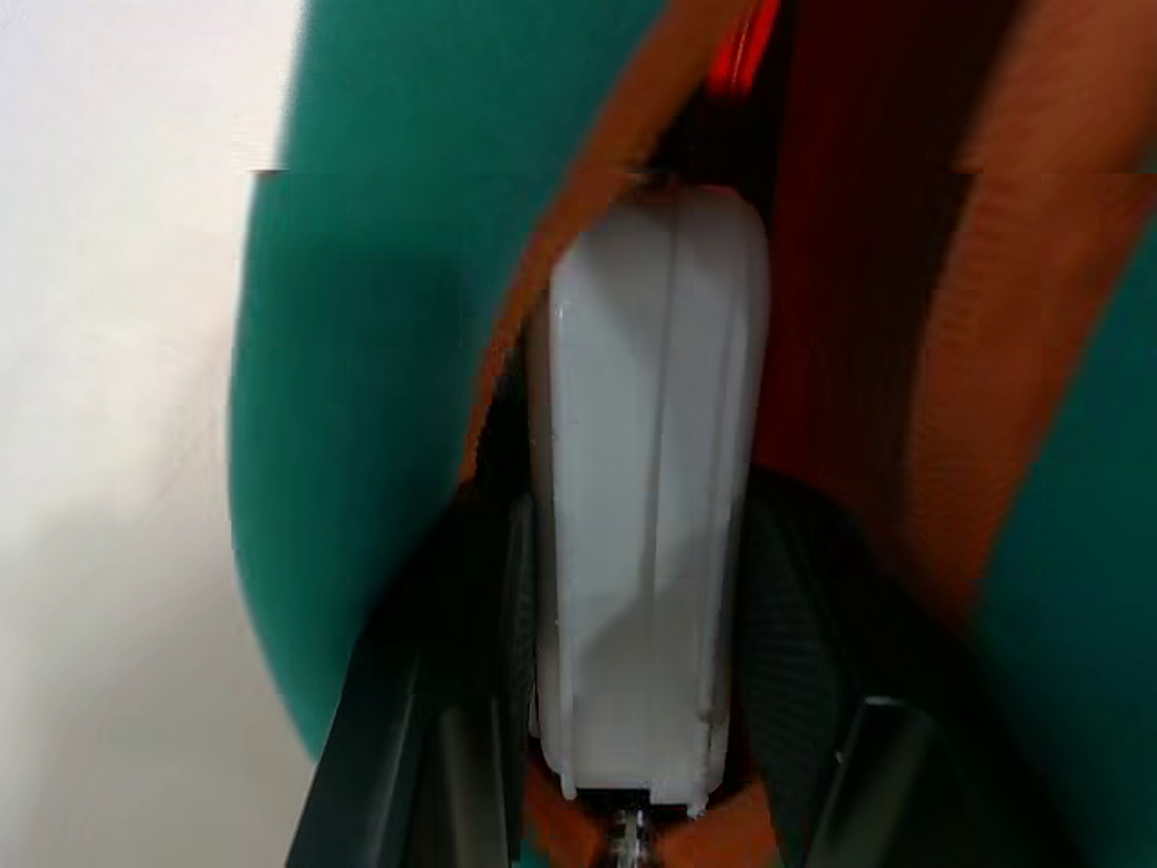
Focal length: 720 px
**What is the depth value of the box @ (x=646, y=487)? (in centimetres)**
It's roughly 8 cm from the lens.

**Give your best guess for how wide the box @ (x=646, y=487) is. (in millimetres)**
21 mm

